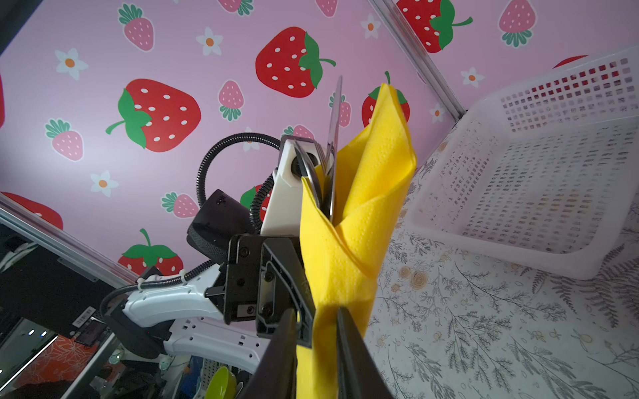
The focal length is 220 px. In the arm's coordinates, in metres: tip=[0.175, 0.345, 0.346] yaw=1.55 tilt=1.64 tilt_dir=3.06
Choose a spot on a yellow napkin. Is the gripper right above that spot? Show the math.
Yellow napkin: at (344, 250)
Where the gripper would land: (319, 327)
Gap right in the picture ≈ 0.028 m
Gap up in the picture ≈ 0.011 m
Picture right, in the arm's axes = (cos(yaw), sin(yaw)) = (cos(1.55), sin(1.55)) = (0.021, 1.000)
Picture up, in the arm's axes = (-sin(yaw), cos(yaw)) = (-1.000, 0.021)
Move = gap right × picture right + gap up × picture up = 0.028 × (0.021, 1.000) + 0.011 × (-1.000, 0.021) = (-0.010, 0.028) m
New position = tip + move = (0.175, 0.345) + (-0.010, 0.028) = (0.165, 0.373) m
Distance to move = √((-0.010)² + 0.028²) = 0.030 m
Lined up (within 0.02 m)? 0.030 ≥ 0.02, so no
